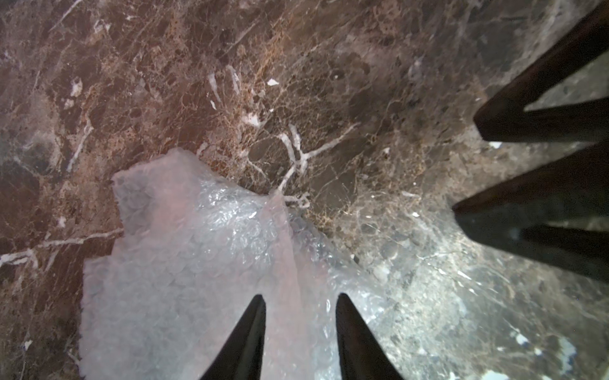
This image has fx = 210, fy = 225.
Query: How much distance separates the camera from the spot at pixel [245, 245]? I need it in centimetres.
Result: 16.0
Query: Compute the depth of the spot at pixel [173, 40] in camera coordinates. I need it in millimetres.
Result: 183
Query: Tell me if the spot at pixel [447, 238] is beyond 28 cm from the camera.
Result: No
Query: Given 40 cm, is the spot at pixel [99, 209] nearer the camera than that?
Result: Yes
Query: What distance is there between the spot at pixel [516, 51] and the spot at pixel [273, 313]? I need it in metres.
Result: 0.236
